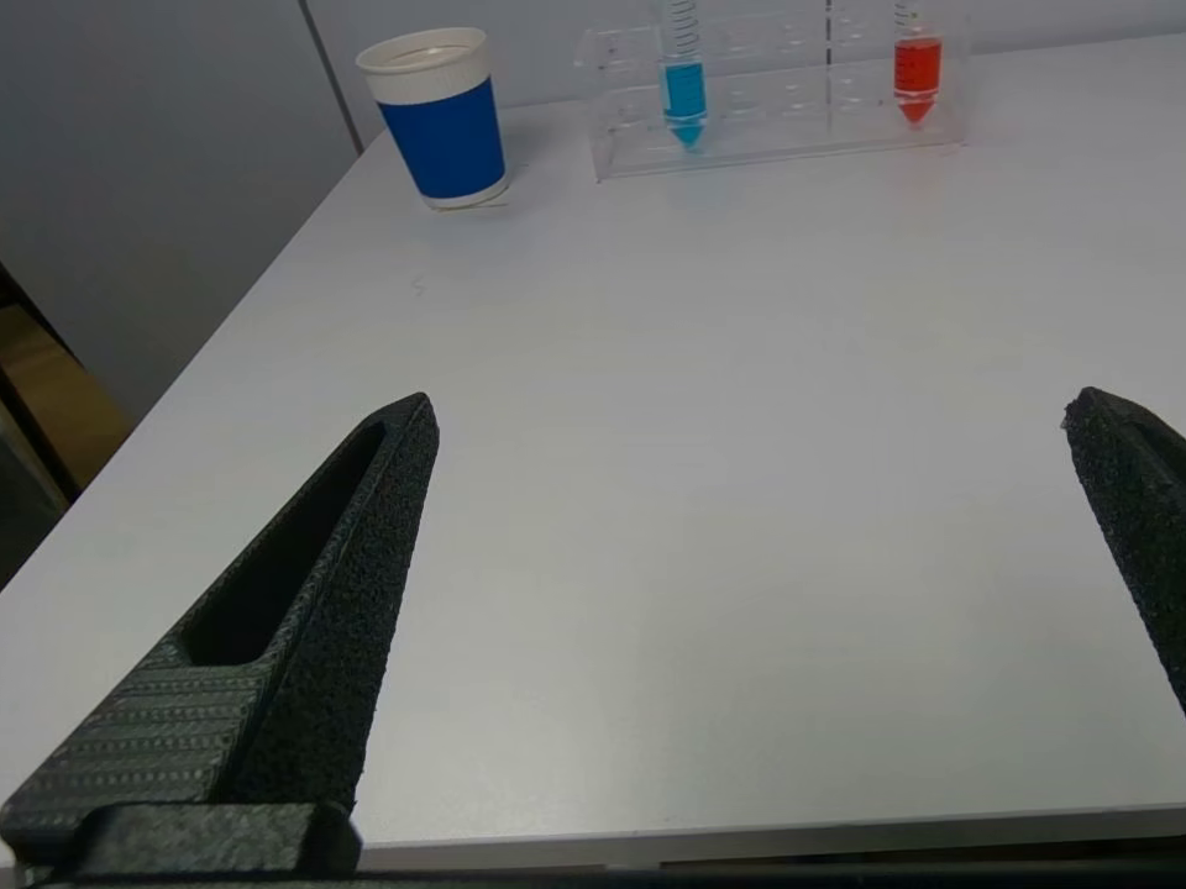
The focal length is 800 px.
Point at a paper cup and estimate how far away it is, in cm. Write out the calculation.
Location: (429, 75)
Endpoints: (389, 127), (496, 111)
Size in the image = √((496 − 389)² + (127 − 111)²) = 108 px
True size ≈ 6.4 cm
Distance = focal length × true size / size in the image = 800 × 6.4 / 108 = 47.4 cm
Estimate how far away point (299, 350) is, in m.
0.40
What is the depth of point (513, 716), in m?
0.23
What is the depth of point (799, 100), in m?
0.55
